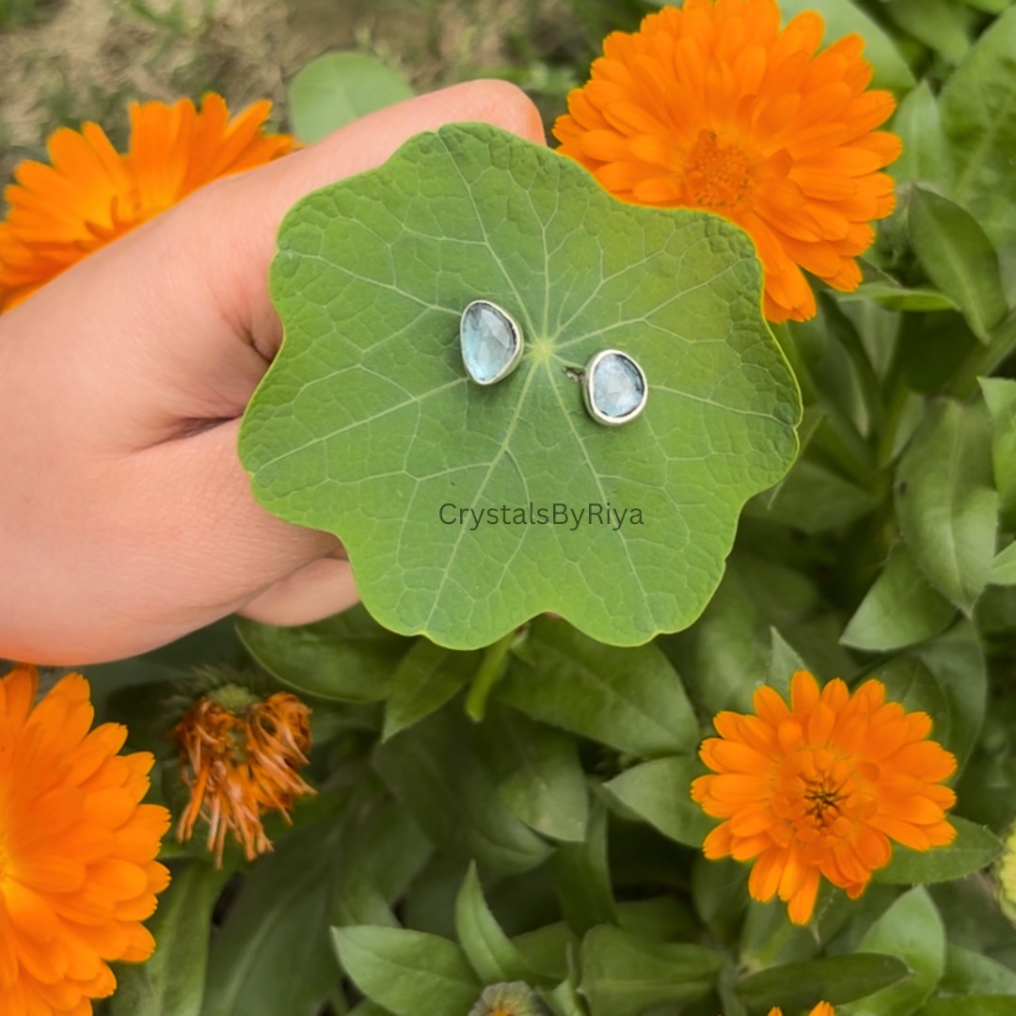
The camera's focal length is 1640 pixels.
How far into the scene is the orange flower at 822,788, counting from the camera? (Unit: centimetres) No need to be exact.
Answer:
25 centimetres, roughly.
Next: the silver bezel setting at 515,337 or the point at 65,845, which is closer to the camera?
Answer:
Should be the silver bezel setting at 515,337.
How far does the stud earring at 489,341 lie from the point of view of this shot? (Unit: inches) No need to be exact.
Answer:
Estimated at 8 inches.
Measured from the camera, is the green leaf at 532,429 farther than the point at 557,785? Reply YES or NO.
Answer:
NO
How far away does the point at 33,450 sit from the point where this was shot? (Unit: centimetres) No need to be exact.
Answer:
I'd say 23 centimetres.
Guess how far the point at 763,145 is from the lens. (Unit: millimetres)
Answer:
Depth: 239 millimetres.
